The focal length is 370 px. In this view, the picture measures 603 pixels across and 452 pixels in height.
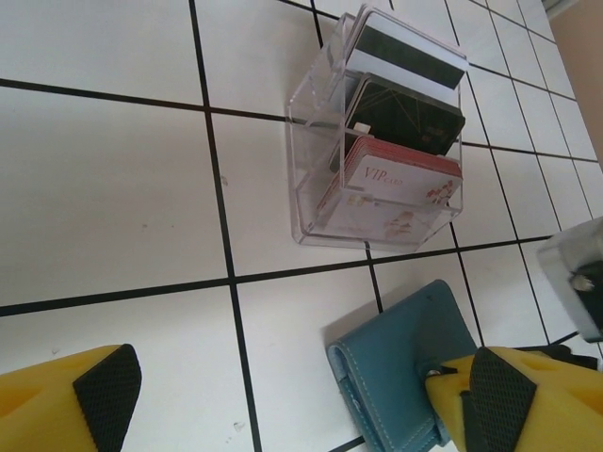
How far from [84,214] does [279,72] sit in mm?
156

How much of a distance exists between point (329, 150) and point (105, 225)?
0.398ft

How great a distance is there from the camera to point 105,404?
8.0cm

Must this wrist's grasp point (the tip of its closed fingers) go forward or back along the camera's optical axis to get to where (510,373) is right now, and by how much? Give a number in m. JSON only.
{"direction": "back", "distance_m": 0.017}

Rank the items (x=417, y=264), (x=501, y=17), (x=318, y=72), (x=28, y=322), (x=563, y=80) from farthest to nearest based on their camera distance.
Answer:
(x=563, y=80)
(x=501, y=17)
(x=417, y=264)
(x=318, y=72)
(x=28, y=322)

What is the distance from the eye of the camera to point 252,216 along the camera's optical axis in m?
0.213

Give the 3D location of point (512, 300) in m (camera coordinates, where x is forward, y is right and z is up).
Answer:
(0.329, 0.189, -0.065)

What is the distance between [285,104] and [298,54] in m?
0.048

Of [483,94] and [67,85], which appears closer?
[67,85]

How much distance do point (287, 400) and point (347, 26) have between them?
0.205 metres

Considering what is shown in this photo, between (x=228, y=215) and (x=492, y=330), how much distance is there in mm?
238

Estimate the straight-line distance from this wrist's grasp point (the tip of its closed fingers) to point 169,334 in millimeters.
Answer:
102

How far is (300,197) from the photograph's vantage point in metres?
0.226

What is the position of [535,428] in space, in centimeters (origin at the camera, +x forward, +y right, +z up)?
(6.9, 4.4, -3.8)

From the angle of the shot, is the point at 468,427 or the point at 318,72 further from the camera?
the point at 318,72

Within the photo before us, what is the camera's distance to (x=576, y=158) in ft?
1.642

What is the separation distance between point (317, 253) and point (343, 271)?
2.2 cm

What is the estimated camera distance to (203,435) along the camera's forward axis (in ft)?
0.556

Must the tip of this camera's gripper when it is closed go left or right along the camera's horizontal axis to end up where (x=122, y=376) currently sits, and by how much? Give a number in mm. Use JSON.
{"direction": "left", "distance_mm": 43}

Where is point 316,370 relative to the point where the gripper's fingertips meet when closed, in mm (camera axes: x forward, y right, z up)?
(115, 8, -46)

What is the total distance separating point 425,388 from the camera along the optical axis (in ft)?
0.726

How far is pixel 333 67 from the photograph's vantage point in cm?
21.0

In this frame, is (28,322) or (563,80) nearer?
(28,322)

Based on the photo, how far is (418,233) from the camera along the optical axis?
0.258 m

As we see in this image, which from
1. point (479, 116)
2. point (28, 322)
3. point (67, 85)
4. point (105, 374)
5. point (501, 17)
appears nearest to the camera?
point (105, 374)

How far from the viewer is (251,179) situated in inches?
8.62

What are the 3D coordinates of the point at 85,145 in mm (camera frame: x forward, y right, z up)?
(175, -102, 39)
